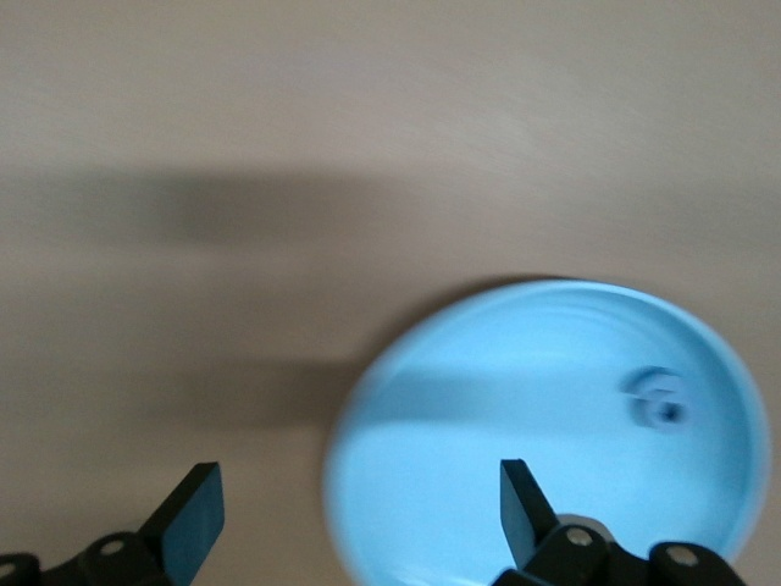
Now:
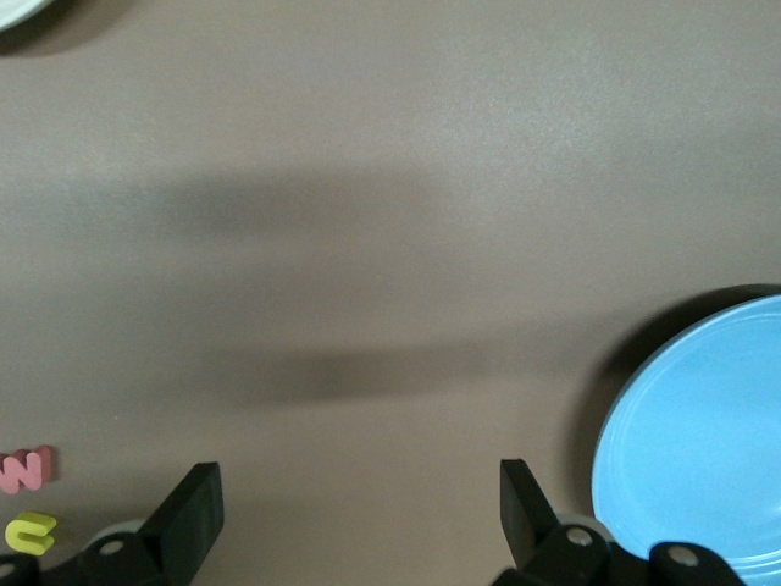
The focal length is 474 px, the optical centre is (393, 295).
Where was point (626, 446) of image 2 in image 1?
[397, 453]
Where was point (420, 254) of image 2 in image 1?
[151, 200]
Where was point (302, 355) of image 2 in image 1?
[7, 312]
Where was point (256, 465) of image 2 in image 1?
out of view
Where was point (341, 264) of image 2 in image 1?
[53, 202]
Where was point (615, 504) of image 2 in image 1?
[380, 521]
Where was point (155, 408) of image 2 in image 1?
out of view
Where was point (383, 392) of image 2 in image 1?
[111, 366]
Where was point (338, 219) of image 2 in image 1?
[48, 145]
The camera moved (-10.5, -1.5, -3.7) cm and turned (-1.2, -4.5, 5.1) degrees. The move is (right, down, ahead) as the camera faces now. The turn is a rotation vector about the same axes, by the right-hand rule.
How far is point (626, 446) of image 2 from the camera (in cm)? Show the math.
Same point in image 1: (397, 453)
Lens distortion: small
Corrected for the turn = (397, 453) rotated by (1.2, 4.5, -5.1) degrees = (448, 440)
Shift in x = 448 − 626 = -178 px
Pixels from centre = 448 − 393 = 55 px
Depth = (focal length × move right − pixels from centre × move ahead) ÷ shift = (474 × (-10.5) − 55 × (-3.7)) ÷ (-178) = (-4977 − (-203.5)) ÷ (-178) = -4773.5 ÷ (-178) = 26.8 cm
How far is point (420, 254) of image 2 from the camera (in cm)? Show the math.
Same point in image 1: (151, 200)
Lens distortion: small
Corrected for the turn = (151, 200) rotated by (1.2, 4.5, -5.1) degrees = (188, 213)
Shift in x = 188 − 420 = -232 px
Pixels from centre = 188 − 393 = -205 px
Depth = (focal length × move right − pixels from centre × move ahead) ÷ shift = (474 × (-10.5) − (-205) × (-3.7)) ÷ (-232) = (-4977 − 758.5) ÷ (-232) = -5735.5 ÷ (-232) = 24.7 cm
